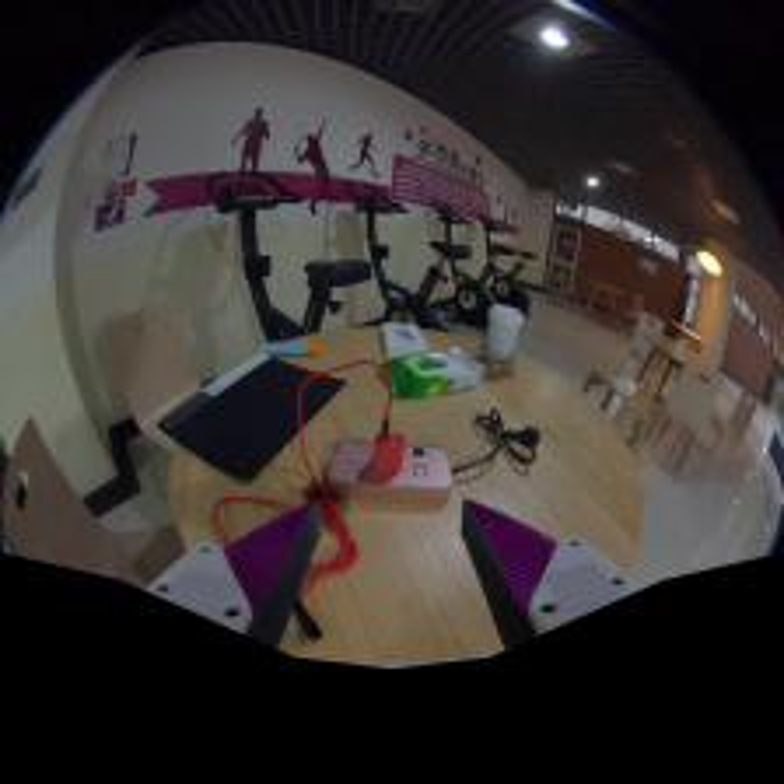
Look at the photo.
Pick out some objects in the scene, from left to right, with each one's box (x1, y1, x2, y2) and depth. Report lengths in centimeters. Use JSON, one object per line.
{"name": "wooden chair", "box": [105, 301, 203, 452], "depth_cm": 92.9}
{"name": "black mouse pad", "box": [158, 357, 346, 480], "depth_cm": 45.8}
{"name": "exercise bike", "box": [206, 172, 371, 343], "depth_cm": 126.1}
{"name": "red cable", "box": [214, 360, 392, 598], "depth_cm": 34.4}
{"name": "pink power strip", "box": [326, 441, 452, 508], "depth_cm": 37.6}
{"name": "exercise bike", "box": [346, 182, 448, 332], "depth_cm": 223.5}
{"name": "red charger", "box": [374, 434, 406, 476], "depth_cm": 36.8}
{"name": "white box", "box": [382, 322, 430, 357], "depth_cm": 78.5}
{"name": "green tissue pack", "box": [382, 346, 486, 399], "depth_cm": 60.5}
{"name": "exercise bike", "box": [420, 200, 497, 329], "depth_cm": 327.2}
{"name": "black power cord", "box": [452, 410, 539, 476], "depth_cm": 49.4}
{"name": "exercise bike", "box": [476, 214, 536, 318], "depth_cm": 416.2}
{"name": "white cup", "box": [486, 304, 525, 360], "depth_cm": 67.8}
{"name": "wooden chair", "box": [581, 371, 654, 455], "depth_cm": 140.7}
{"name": "wooden chair", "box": [620, 294, 644, 322], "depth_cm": 521.6}

